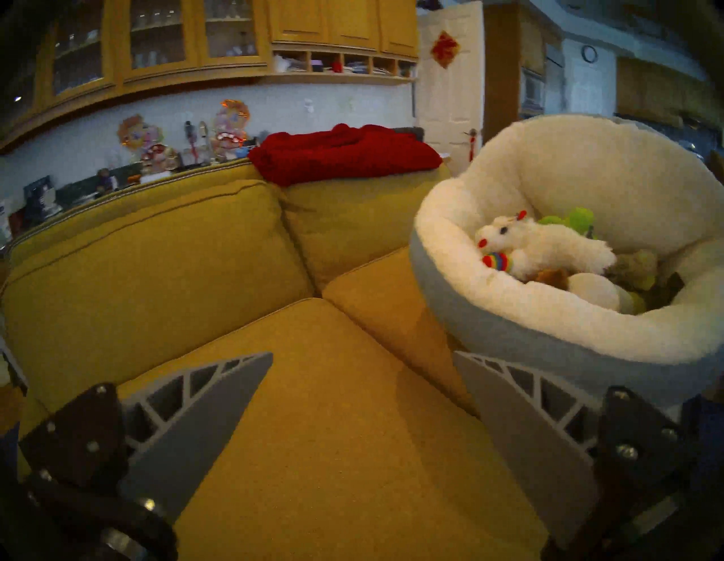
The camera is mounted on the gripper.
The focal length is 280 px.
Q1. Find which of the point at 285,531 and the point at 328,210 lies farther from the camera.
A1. the point at 328,210

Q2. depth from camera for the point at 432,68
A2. 90.8 inches

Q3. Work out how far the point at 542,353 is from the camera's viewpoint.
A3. 8.3 inches

